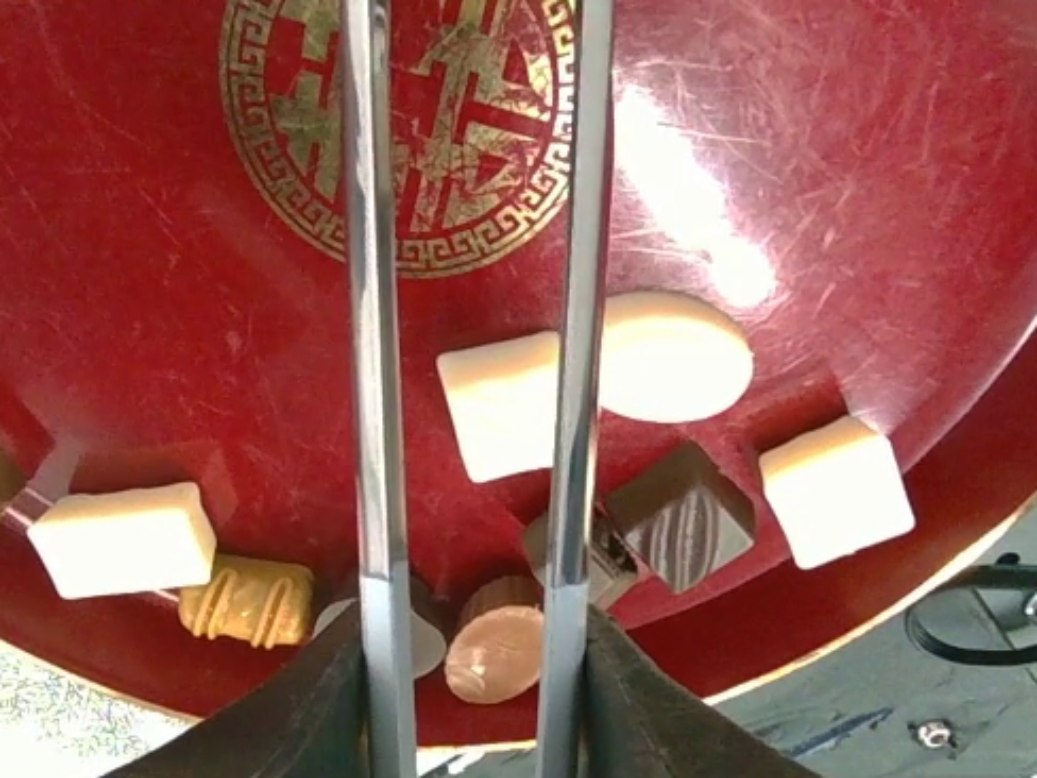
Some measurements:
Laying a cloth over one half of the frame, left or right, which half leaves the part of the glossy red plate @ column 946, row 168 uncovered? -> left
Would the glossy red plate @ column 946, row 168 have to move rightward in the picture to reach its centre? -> no
